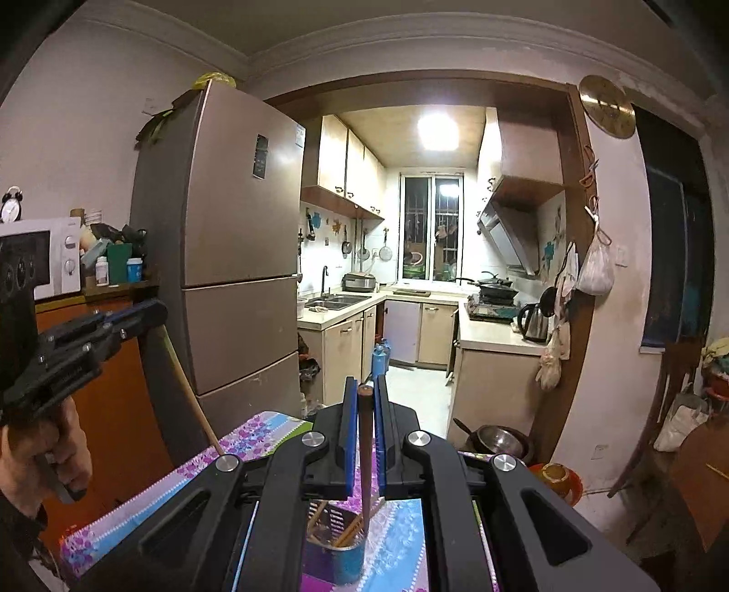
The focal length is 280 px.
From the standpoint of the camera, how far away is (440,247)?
3.29 metres

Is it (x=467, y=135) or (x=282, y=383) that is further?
(x=467, y=135)

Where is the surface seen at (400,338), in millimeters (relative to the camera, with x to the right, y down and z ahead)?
(407, 305, 3009)

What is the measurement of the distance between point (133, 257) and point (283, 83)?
1260mm

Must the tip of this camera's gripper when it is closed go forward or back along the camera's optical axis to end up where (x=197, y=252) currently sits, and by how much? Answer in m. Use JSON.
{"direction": "forward", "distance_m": 0.593}

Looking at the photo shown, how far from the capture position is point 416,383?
2649mm

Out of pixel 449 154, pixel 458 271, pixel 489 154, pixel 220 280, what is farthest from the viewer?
pixel 458 271

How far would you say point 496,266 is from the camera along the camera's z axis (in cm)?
292.9

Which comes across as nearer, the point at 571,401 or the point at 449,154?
the point at 571,401

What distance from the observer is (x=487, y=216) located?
2101 millimetres

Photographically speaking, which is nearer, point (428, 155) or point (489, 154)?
point (489, 154)

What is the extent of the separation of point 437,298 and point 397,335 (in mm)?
584

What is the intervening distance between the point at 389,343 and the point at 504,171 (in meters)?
2.21

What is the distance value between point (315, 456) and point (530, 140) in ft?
5.44

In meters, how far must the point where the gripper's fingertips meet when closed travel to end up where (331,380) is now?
1.79

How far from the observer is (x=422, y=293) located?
3.08 meters

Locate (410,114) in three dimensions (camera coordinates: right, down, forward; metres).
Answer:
(0.372, -1.520, 1.780)

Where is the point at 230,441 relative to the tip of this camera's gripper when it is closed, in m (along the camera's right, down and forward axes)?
(-0.351, 0.311, 0.498)

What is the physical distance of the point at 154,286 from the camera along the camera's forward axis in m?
0.78

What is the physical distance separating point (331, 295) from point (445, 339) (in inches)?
48.92

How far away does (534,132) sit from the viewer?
106.9 centimetres

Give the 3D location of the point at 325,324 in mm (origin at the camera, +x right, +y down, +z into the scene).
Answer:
(-230, 86, 1701)

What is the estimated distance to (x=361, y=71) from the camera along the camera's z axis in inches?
40.80

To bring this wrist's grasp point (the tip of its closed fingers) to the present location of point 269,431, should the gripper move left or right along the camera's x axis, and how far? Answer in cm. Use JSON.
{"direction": "left", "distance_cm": 26.3}

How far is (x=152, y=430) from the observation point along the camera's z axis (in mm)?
794

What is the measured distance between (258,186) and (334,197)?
1.28 m

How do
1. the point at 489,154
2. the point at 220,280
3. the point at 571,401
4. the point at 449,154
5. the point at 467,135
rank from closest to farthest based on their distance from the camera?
1. the point at 220,280
2. the point at 571,401
3. the point at 489,154
4. the point at 467,135
5. the point at 449,154
